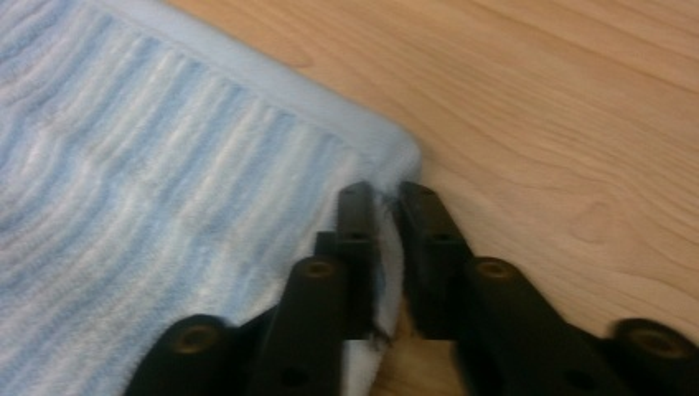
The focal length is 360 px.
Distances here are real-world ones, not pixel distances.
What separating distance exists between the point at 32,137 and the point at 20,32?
4.0cm

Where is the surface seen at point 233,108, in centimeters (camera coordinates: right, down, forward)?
(-3.3, -2.6, 10.3)

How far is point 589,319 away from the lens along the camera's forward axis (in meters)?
0.108

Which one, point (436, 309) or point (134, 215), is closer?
point (436, 309)

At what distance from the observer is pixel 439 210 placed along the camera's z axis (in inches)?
3.35

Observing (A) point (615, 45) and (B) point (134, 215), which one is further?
(A) point (615, 45)

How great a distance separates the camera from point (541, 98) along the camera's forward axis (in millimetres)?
121

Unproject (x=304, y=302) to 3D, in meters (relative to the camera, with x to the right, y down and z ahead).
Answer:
(-0.008, 0.019, 0.063)

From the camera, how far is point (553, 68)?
12.3cm

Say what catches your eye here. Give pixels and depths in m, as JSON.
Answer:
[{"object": "towel", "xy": [165, 165], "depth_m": 0.101}]

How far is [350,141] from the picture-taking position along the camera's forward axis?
0.321 ft

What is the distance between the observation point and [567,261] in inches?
4.37

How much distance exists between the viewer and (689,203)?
0.113m

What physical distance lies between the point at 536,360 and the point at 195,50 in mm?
116

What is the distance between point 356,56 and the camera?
0.409 ft

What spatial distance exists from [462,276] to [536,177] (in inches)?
2.48

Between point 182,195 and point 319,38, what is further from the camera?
point 319,38

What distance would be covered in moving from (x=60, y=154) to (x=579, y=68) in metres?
0.168
